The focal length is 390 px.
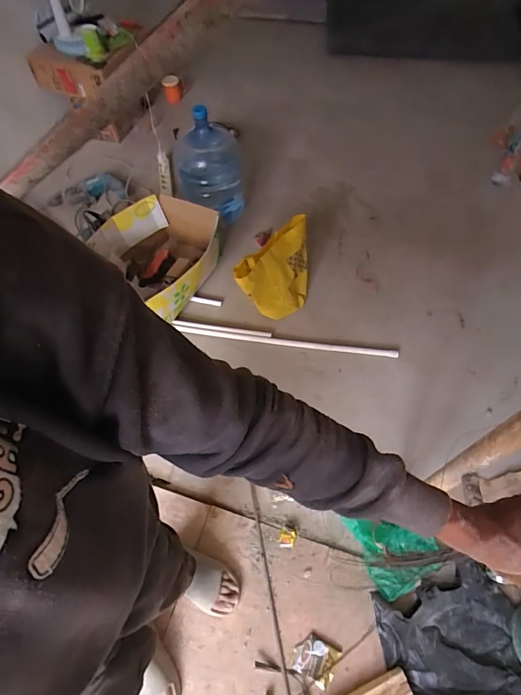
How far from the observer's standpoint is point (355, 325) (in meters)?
1.514

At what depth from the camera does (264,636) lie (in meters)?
1.010

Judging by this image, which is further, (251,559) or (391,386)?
(391,386)

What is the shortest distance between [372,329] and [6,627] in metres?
1.427

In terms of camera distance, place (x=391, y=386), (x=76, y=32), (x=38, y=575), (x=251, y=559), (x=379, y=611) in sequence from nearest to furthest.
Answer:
1. (x=38, y=575)
2. (x=379, y=611)
3. (x=251, y=559)
4. (x=391, y=386)
5. (x=76, y=32)

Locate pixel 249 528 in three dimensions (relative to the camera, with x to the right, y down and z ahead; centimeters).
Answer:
(-3.2, 53.3, 114.1)

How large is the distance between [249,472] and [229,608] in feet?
2.970

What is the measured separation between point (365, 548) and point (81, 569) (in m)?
1.025

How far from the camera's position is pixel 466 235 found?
174.2 cm

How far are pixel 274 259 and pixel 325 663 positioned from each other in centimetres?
119.9

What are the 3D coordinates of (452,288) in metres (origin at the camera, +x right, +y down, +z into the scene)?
(0.766, -0.234, 1.544)

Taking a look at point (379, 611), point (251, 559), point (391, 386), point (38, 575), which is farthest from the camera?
point (391, 386)

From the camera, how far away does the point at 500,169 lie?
1820 millimetres

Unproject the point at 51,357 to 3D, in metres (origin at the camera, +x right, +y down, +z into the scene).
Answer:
(-0.100, 0.005, 0.186)

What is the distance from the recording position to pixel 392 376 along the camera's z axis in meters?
1.361

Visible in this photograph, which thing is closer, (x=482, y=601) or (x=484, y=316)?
(x=482, y=601)

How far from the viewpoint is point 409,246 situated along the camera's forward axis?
1735mm

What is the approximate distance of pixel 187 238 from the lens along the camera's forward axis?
1656 mm

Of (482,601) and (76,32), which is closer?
(482,601)

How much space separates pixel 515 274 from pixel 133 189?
5.791ft

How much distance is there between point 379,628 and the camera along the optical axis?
1.001 m

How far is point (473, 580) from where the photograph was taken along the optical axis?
102.1 centimetres

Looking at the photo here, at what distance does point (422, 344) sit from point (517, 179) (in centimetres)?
106.7
